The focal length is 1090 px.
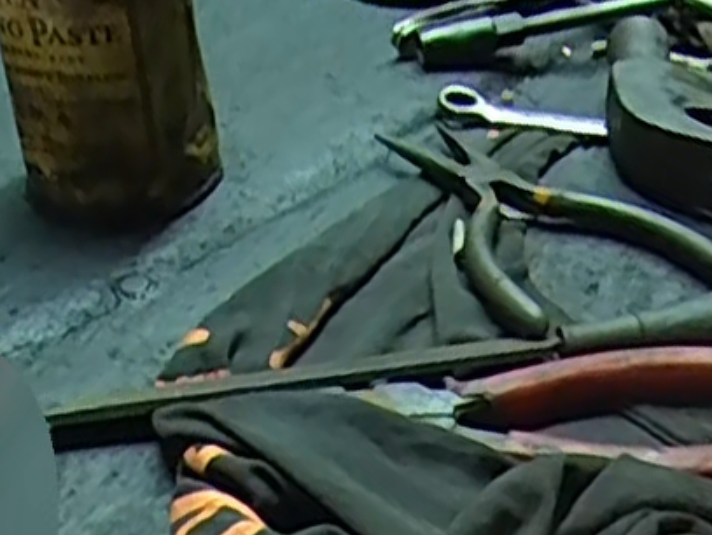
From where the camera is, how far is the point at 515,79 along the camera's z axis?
523 millimetres

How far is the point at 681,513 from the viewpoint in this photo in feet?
0.853

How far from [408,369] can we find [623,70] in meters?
0.181

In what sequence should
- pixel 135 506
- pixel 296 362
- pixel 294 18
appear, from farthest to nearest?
pixel 294 18
pixel 296 362
pixel 135 506

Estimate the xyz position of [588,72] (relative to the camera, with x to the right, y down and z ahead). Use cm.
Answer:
(11.2, -9.4, 52.3)

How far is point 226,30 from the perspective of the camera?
57.0cm

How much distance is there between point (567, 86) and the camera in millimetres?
519

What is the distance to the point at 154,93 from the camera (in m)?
0.389

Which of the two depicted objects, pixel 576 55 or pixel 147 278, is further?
pixel 576 55

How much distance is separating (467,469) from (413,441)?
0.055 ft

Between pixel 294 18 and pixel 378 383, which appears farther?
pixel 294 18

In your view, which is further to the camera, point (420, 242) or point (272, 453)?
point (420, 242)

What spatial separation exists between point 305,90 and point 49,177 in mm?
139

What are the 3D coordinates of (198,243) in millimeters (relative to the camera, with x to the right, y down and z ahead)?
(-59, -9, 411)

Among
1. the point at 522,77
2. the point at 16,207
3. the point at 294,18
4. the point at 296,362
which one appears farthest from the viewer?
the point at 294,18

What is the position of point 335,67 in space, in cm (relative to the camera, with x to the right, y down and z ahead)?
(-1.0, -9.6, 52.9)

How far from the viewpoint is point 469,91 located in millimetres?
496

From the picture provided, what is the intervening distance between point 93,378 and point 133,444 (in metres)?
0.035

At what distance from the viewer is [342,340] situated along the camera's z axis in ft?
1.170

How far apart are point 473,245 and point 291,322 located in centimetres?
6.9

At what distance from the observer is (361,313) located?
14.52 inches

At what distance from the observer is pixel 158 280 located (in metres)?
0.391

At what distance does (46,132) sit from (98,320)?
7.6cm
